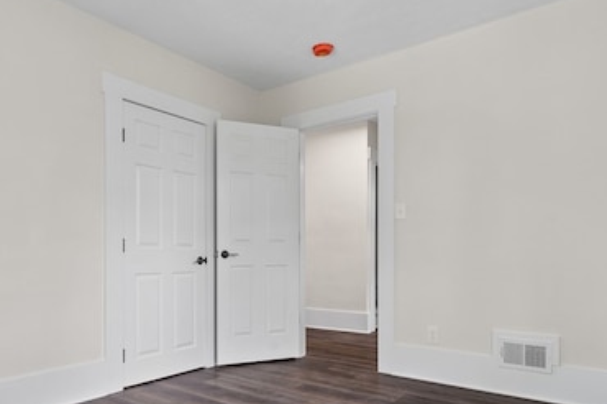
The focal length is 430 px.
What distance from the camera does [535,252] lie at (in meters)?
3.02

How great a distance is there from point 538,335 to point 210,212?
2.56 m

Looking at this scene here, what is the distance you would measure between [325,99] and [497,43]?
4.44 feet

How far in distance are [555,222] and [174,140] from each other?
8.97 ft

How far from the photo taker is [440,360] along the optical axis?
3206mm

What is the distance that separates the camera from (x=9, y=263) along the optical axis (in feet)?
7.47

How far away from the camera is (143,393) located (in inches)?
107

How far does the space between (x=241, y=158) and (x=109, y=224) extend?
53.4 inches

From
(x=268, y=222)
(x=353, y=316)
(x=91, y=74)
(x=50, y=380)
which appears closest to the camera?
(x=50, y=380)

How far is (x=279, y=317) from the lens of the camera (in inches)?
150

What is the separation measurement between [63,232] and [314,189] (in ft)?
12.2

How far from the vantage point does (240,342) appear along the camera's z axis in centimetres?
359

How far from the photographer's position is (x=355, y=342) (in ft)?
15.2

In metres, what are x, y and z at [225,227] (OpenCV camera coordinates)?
(-0.69, 0.23, 3.66)

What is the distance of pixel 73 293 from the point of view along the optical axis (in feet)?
8.47

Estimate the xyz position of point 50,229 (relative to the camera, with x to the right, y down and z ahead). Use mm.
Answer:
(-1586, 169, 2506)

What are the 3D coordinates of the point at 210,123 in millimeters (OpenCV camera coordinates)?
(-830, -660, 3784)

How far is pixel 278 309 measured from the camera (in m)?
3.83

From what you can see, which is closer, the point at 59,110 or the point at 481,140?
the point at 59,110

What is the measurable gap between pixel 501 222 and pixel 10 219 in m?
3.15

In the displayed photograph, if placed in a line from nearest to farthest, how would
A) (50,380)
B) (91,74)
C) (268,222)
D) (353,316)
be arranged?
1. (50,380)
2. (91,74)
3. (268,222)
4. (353,316)

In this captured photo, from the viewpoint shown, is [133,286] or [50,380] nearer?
[50,380]

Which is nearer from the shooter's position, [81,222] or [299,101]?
[81,222]
